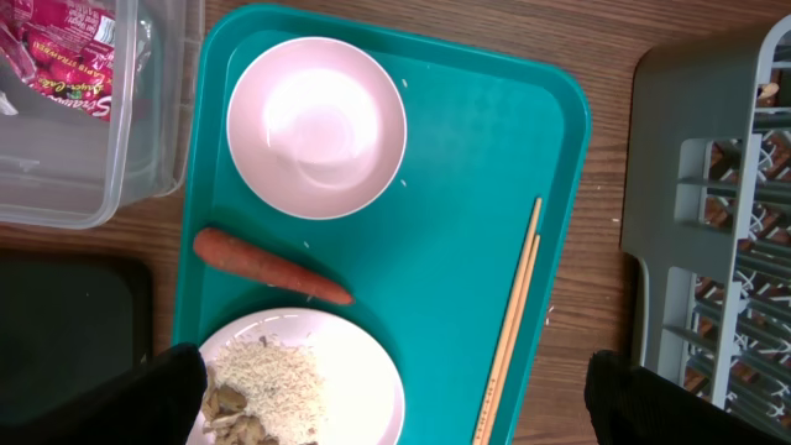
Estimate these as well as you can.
The teal tray at x=422, y=254 stays put; if you carried the orange carrot there, would you move it right or left across the image?
right
The location of the teal tray at x=422, y=254: how do I move the red snack wrapper at x=56, y=31 there, using the camera's left/right, up/down and forward/back?
right: 25.0 cm, down: 15.5 cm and forward: 7.4 cm
Which horizontal direction does the red snack wrapper take toward the pinkish bowl at x=317, y=116 in this image, right or left?
right
Moving 40 cm along the pointing direction, do the gripper's fingertips overshoot the pinkish bowl at x=317, y=116?
yes
Using the pinkish bowl at x=317, y=116 as the anchor, which vertical direction in the image is the orange carrot? Answer up or down.
down
gripper goes 40 cm forward, fingertips past the orange carrot?
yes
